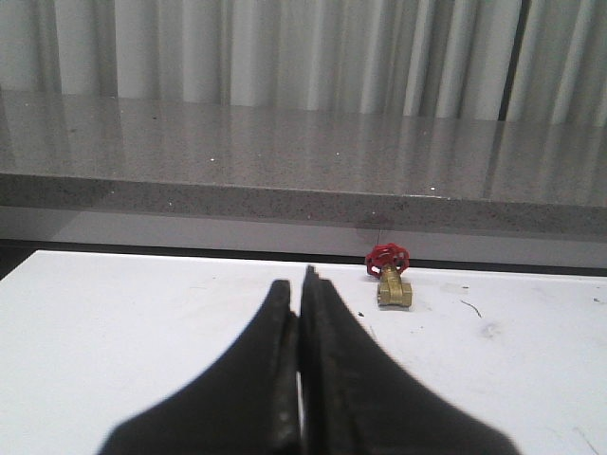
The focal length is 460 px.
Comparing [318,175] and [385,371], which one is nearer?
[385,371]

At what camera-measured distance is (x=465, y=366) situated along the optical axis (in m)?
0.41

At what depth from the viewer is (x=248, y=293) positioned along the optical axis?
0.51m

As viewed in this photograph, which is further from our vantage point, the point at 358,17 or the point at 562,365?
the point at 358,17

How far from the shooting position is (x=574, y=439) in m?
0.34

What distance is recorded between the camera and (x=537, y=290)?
0.55m

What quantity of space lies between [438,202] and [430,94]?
68.7 cm

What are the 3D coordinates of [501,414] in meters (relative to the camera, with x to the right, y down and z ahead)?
(0.152, 0.161, 0.363)

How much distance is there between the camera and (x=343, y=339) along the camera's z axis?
88 mm

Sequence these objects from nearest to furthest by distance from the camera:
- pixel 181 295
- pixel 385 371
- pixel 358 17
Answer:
pixel 385 371 → pixel 181 295 → pixel 358 17

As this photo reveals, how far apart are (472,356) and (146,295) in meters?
0.33

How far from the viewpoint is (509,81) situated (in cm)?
115.1

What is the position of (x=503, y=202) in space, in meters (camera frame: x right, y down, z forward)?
(0.237, -0.005, 0.558)

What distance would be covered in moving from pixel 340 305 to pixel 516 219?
0.53 meters

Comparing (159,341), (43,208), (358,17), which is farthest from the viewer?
(358,17)

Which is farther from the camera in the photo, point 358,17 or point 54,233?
point 358,17

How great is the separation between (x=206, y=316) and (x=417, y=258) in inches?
10.98

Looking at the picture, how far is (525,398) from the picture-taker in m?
0.38

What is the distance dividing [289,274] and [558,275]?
0.34 meters

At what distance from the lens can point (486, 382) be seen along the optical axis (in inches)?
15.61

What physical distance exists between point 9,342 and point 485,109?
109.1 centimetres

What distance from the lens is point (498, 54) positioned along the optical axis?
111.2cm

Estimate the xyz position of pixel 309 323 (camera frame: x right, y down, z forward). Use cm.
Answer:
(0.1, 2.7, 10.5)
